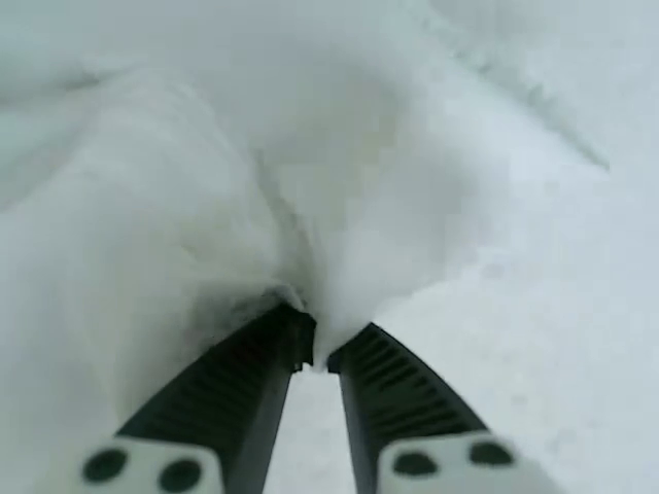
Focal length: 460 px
pixel (93,284) vs pixel (233,473) nearer:
pixel (233,473)
pixel (524,272) z-depth:
12.8 cm
3D distance between pixel (233,473) and pixel (517,137):
9.8 cm
